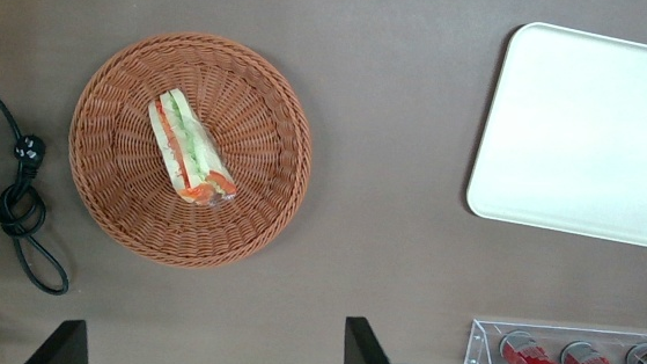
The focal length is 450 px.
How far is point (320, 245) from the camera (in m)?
0.630
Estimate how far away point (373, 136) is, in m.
0.599
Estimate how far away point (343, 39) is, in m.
0.572
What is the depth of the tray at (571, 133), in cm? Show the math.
Actual size ≈ 26.6 cm
Edges: (554, 229), (589, 34)
Size in the image = sqrt((589 - 554)^2 + (229 - 34)^2) = 198 px
Distance = focal length * actual size / size in the image = 450 * 26.6 / 198 = 60.5 cm
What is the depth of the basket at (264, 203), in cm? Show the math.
Actual size ≈ 29.2 cm
Edges: (70, 150), (310, 150)
Size in the image = 310 - 70 = 240 px
Distance = focal length * actual size / size in the image = 450 * 29.2 / 240 = 54.8 cm
